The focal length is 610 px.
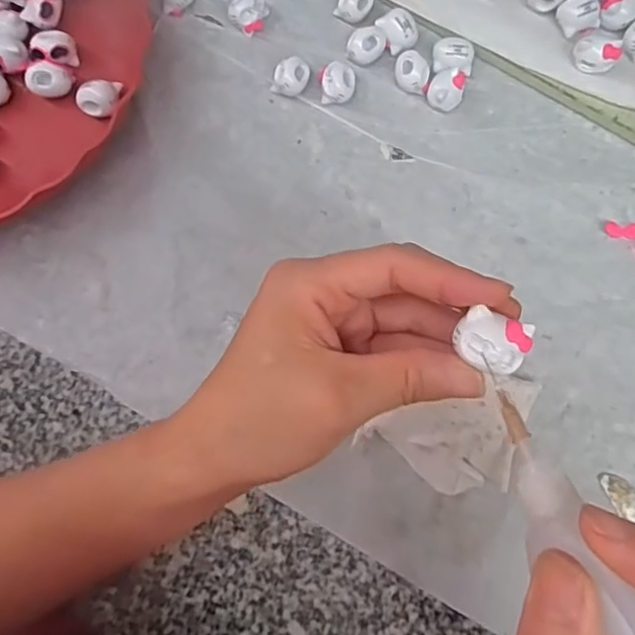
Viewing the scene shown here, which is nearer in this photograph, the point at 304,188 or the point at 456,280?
the point at 456,280

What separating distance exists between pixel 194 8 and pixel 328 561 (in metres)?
0.35

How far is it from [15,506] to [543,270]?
0.951ft

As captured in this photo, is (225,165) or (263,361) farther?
(225,165)

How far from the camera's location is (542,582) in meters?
0.17

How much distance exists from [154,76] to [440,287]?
26.6 centimetres

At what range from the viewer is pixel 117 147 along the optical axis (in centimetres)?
37.7

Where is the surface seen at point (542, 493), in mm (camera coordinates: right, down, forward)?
(67, 50, 187)

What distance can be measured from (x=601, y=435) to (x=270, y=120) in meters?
0.27

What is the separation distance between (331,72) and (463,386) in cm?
22.8

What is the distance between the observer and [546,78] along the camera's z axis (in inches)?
14.08

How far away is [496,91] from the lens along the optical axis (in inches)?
14.72

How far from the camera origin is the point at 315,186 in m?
0.37

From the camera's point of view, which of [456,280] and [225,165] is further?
[225,165]

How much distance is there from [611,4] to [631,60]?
36 millimetres

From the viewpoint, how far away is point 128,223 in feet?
1.22

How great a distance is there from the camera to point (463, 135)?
36.9 centimetres

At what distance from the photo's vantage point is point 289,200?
36.9cm

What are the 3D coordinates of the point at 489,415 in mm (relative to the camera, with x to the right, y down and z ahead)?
(96, 51, 346)

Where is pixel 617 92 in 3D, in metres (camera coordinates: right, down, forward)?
(0.183, -0.138, 0.346)

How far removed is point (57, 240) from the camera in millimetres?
381
